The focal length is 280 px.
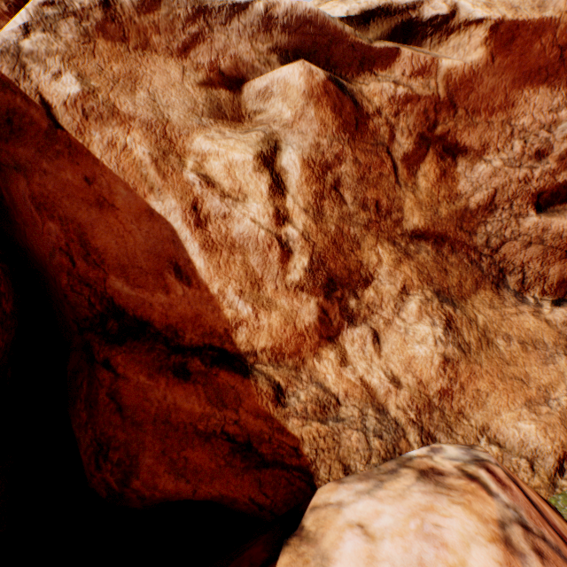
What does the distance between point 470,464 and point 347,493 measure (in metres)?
2.13

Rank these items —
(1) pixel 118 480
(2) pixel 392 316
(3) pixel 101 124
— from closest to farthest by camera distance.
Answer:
(1) pixel 118 480, (3) pixel 101 124, (2) pixel 392 316

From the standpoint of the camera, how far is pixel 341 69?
203 inches

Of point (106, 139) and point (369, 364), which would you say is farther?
point (369, 364)

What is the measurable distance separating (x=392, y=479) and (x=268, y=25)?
7829mm

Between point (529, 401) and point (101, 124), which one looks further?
point (529, 401)

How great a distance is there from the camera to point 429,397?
529 centimetres

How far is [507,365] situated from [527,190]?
3570 mm

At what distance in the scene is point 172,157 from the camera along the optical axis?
4.62 meters

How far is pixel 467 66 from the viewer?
5.12 meters

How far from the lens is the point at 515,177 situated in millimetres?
5684

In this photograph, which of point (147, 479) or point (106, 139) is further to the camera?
point (106, 139)

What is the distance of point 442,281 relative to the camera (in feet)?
18.9

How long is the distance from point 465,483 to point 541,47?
7.40 m

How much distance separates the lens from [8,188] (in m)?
4.15

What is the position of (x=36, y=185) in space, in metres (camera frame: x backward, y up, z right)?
(-4.09, 1.41, -3.56)

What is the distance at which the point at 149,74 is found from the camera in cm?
486

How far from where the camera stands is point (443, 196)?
5758 millimetres

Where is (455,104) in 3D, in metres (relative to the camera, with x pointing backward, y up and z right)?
(-5.36, 3.39, 3.26)

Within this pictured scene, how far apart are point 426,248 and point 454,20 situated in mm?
4051

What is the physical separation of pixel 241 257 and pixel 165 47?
3941mm

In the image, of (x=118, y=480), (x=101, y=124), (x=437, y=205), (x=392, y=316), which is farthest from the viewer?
(x=437, y=205)

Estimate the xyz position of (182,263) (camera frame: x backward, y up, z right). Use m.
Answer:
(-4.59, 0.32, -1.63)
